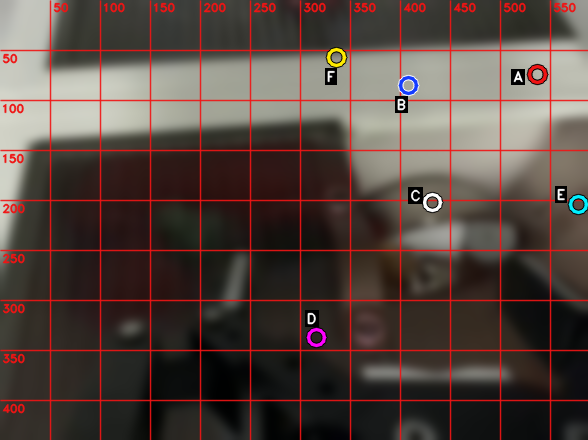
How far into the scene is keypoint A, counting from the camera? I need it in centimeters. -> 31.5
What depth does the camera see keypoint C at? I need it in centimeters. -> 39.0
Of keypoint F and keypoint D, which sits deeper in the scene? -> keypoint F
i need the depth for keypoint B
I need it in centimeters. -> 30.2
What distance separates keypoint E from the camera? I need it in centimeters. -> 39.8
